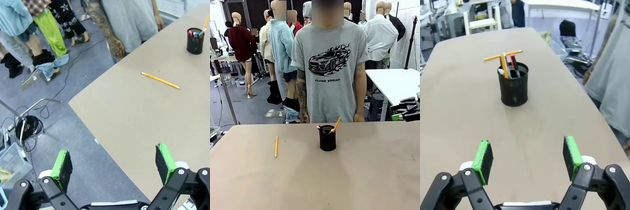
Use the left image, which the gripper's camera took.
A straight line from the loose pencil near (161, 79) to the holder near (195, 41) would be 234 millimetres long.
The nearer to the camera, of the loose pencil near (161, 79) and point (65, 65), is the loose pencil near (161, 79).
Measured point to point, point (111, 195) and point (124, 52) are 1133 millimetres apart.
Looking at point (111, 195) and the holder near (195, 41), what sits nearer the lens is the holder near (195, 41).
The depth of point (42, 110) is 2009 millimetres.
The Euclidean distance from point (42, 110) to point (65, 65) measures 789 millimetres.
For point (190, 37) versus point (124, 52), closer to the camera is point (190, 37).
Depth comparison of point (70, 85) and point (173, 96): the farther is point (70, 85).
